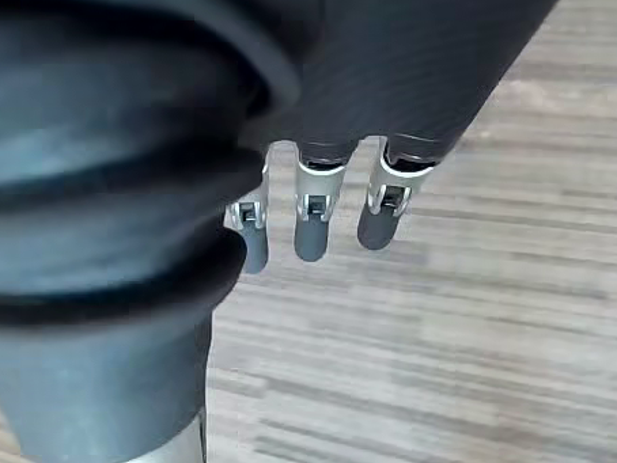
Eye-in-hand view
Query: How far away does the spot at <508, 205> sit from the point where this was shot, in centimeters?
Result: 52 cm.
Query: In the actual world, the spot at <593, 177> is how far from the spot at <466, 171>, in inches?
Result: 5 in.
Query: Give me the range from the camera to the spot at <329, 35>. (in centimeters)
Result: 7 cm.
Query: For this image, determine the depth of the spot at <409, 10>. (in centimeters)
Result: 7 cm.
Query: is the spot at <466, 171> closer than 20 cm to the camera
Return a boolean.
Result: False
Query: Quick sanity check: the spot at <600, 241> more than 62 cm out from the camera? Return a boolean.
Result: False
